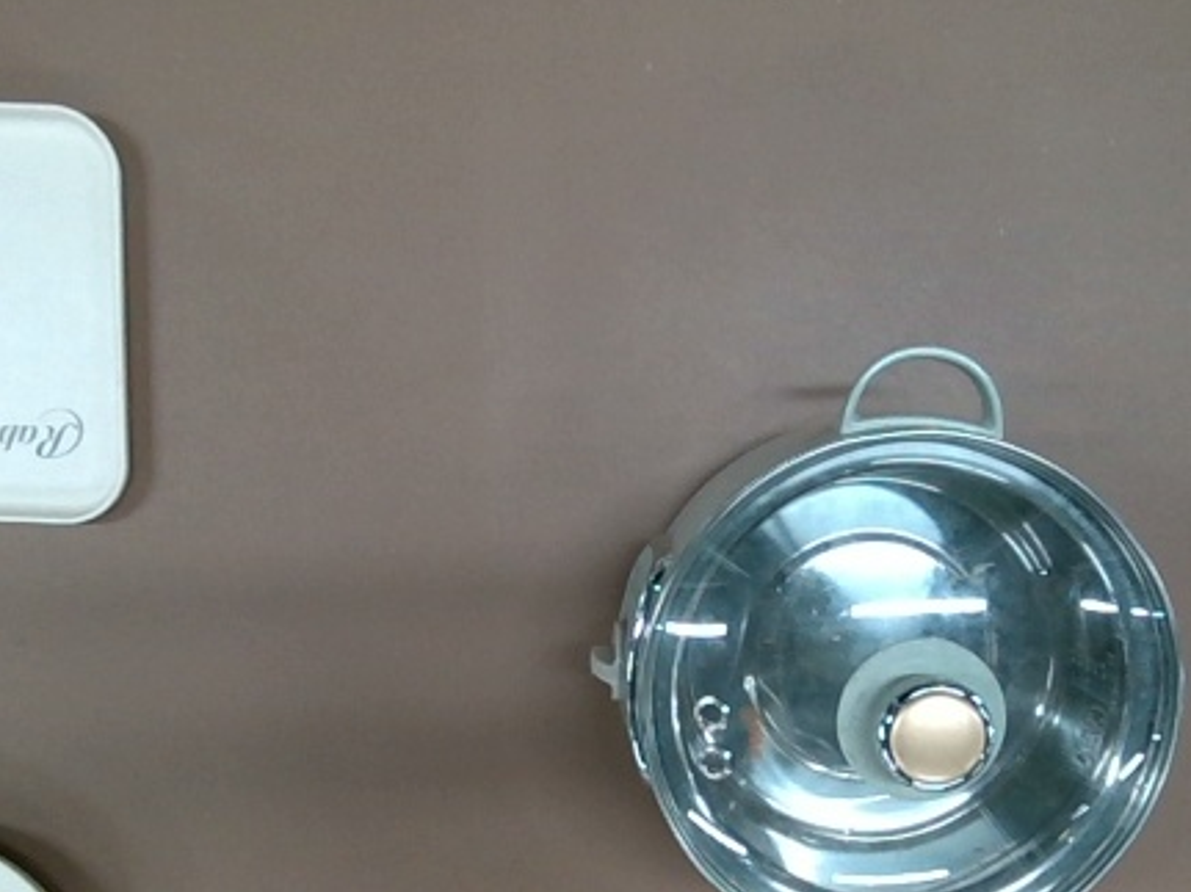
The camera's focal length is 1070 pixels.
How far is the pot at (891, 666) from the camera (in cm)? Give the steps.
Actual size ≈ 24.1 cm
Opposite edges: (694, 864), (1104, 505)
Apparent size = sqrt((1104 - 694)^2 + (864 - 505)^2) = 545 px
Distance from the camera = focal length * actual size / apparent size = 1070 * 24.1 / 545 = 47.3 cm
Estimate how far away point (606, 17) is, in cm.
56.2
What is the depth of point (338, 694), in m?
0.612
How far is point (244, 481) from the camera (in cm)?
59.5
